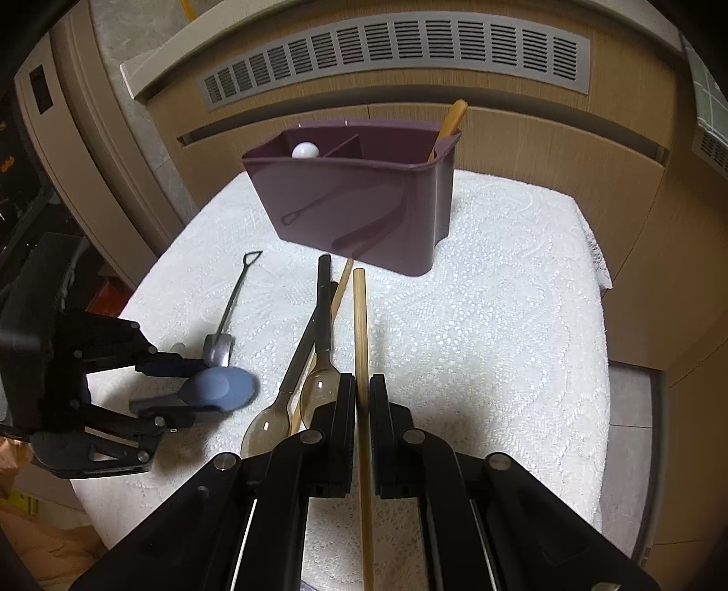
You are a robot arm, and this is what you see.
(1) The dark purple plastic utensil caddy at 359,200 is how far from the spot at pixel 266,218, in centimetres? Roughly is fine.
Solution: I'd say 19 cm.
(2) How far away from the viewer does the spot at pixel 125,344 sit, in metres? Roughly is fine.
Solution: It's 0.15 m away.
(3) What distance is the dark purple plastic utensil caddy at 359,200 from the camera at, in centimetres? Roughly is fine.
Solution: Estimated at 19 cm.
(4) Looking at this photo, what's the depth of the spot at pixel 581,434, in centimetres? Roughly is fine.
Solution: That's 13 cm.
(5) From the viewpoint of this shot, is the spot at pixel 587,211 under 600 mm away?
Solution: Yep
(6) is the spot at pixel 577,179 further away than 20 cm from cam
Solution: Yep
